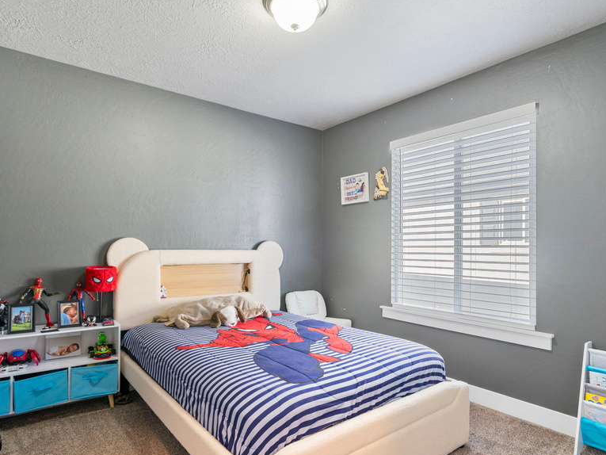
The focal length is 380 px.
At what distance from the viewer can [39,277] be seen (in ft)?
8.96

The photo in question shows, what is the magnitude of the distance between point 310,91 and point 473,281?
2107mm

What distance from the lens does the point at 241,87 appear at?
330cm

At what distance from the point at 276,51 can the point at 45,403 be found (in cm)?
282

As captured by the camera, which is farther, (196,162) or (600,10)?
(196,162)

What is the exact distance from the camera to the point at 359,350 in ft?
7.28

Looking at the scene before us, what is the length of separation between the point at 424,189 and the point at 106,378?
2.93 meters

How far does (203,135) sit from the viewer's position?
3577mm

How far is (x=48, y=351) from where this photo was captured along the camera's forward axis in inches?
107

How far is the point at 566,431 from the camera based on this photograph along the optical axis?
7.73 ft

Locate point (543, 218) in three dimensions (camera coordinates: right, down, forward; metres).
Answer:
(1.64, -0.06, 2.57)

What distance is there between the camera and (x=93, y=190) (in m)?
2.99

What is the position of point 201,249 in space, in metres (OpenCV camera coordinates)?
(-0.94, 0.21, 3.50)

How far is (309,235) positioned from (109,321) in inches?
87.9

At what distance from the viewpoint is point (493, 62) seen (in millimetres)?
2824

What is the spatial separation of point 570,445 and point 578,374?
1.42ft

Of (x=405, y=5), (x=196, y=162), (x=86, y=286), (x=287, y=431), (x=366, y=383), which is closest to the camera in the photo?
(x=287, y=431)

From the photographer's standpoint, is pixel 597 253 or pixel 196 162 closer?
pixel 597 253

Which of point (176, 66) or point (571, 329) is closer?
point (571, 329)

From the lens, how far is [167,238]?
3.32 metres

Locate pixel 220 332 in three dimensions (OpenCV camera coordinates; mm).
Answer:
(-593, 760, 2687)

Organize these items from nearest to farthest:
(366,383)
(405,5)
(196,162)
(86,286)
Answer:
(366,383) → (405,5) → (86,286) → (196,162)

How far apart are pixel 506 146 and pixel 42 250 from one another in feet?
11.5
